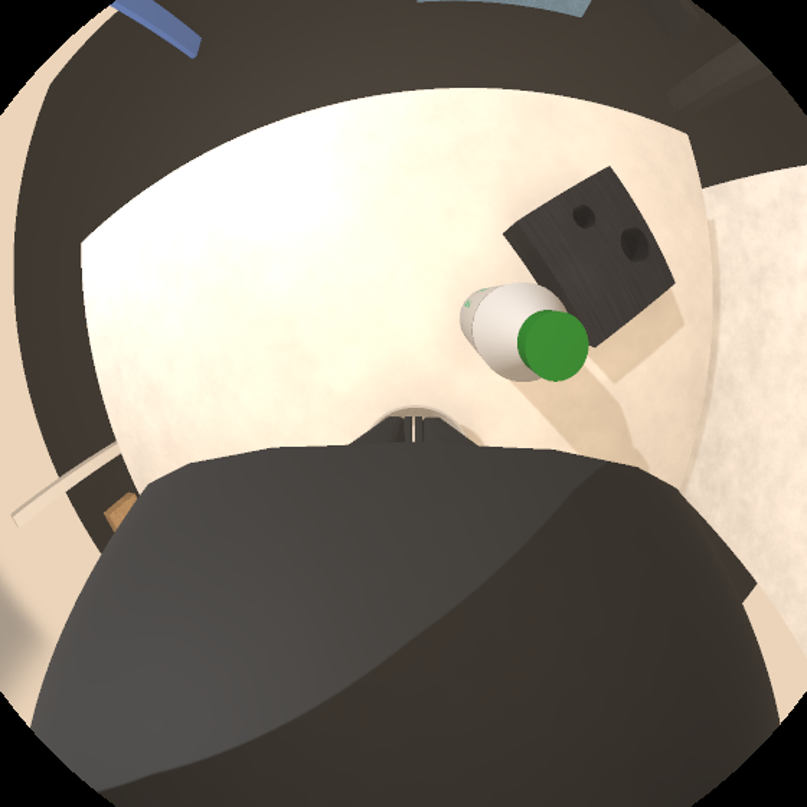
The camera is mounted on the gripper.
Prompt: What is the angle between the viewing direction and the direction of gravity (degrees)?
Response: 20

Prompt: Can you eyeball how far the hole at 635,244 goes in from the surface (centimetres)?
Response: 3.3

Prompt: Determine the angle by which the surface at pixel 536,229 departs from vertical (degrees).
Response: 90

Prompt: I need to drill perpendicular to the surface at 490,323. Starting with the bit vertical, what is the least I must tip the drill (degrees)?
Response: 64

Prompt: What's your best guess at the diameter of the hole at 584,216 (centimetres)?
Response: 2.1

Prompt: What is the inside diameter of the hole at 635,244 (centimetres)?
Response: 3.2

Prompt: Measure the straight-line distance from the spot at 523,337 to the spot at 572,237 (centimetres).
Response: 14.7

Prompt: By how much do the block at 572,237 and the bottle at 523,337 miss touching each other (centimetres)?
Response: 2.8

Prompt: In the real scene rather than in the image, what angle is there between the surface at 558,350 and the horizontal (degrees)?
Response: 0

